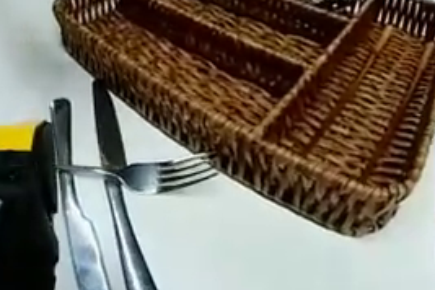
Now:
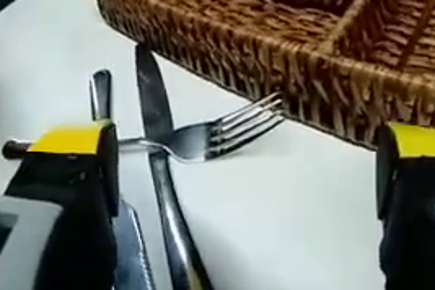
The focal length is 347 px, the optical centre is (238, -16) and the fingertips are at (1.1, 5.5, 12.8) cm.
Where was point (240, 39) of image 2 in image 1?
[192, 109]
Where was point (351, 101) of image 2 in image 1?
[269, 169]
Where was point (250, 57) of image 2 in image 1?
[196, 120]
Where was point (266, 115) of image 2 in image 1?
[205, 166]
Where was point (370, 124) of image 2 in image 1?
[280, 186]
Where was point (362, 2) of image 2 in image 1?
[290, 97]
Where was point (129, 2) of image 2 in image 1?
[96, 46]
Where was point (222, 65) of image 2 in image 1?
[171, 120]
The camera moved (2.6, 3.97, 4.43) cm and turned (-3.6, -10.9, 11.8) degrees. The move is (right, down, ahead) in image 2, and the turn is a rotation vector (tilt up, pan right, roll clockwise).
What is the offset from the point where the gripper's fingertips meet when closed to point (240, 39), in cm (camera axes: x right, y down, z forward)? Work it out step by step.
Same point in image 1: (192, 109)
Lens distortion: too large to triangulate
Estimated depth ≈ 17.0 cm
Right of the camera = (x − centre x) × depth / focal length = (240 − 238) × 17.0 / 347 = 0.1 cm
Down from the camera = (y − centre y) × depth / focal length = (39 − (-16)) × 17.0 / 347 = 2.7 cm
Offset = (right, down, depth) − fingertips = (0.1, 2.7, 17.0) − (1.1, 5.5, 12.8) = (-1.0, -2.8, 4.2) cm
Would the fingertips close on that exact spot? no
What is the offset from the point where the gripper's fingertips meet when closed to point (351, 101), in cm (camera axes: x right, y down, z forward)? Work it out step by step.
Same point in image 1: (269, 169)
Lens distortion: too large to triangulate
Estimated depth ≈ 13.9 cm
Right of the camera ≈ 4.9 cm
Down from the camera ≈ 5.1 cm
Offset = (right, down, depth) − fingertips = (4.9, 5.1, 13.9) − (1.1, 5.5, 12.8) = (3.8, -0.4, 1.1) cm
Would the fingertips close on that exact spot? maybe
